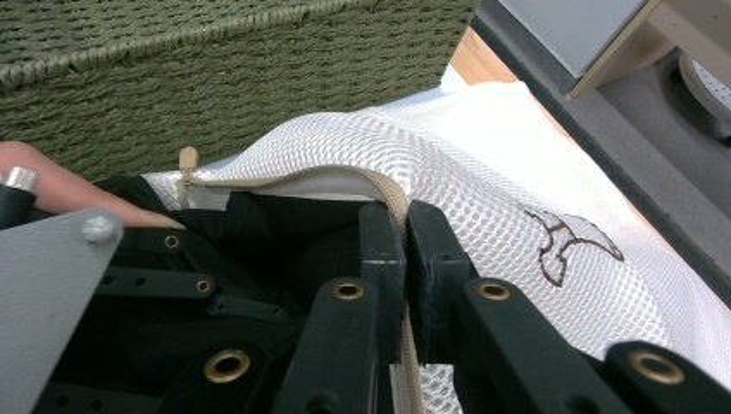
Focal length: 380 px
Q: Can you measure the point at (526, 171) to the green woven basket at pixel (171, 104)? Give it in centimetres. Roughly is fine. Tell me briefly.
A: Approximately 30 centimetres.
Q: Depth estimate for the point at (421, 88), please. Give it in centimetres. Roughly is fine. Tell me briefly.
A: Close to 38 centimetres.
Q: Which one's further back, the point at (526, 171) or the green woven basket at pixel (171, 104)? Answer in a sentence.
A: The point at (526, 171) sits farther back.
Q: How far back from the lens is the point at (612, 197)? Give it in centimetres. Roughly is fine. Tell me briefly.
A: About 36 centimetres.
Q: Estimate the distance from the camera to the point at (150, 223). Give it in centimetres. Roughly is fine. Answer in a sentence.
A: It's 14 centimetres away.
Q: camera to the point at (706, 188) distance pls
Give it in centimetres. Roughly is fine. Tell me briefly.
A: Somewhere near 126 centimetres.
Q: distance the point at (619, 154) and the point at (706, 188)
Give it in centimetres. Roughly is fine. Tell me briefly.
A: roughly 31 centimetres
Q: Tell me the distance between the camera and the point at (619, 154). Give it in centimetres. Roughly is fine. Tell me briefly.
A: Roughly 128 centimetres from the viewpoint.
